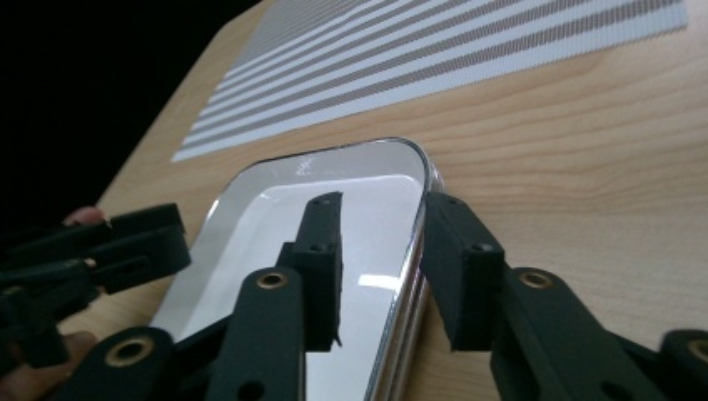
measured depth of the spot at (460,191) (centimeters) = 16
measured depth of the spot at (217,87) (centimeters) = 48
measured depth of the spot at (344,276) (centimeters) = 17
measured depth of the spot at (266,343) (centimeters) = 5
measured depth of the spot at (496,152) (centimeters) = 16
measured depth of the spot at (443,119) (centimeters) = 20
